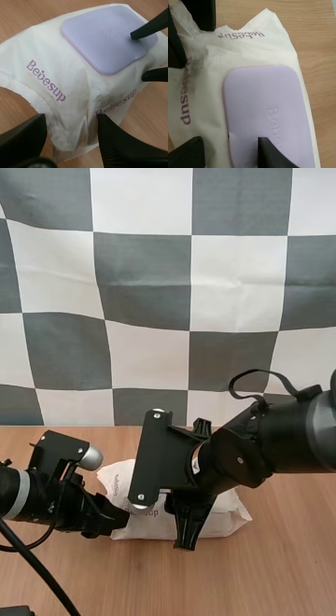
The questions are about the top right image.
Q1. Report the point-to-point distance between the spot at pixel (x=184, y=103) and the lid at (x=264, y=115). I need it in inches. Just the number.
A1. 2.2

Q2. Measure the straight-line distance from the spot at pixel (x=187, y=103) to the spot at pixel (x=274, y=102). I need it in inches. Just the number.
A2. 2.4

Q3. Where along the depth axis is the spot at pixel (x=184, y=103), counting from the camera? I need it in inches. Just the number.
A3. 4.9

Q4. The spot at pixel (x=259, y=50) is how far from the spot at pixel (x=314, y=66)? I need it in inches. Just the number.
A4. 6.2

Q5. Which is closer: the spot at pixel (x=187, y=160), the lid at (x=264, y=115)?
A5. spot at pixel (x=187, y=160)

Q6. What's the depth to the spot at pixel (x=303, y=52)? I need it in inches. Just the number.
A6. 10.5

